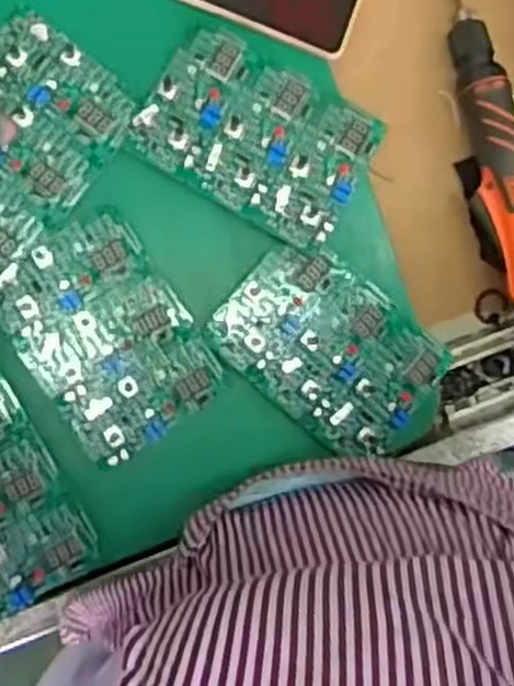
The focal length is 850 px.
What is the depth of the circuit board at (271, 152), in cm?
56.5
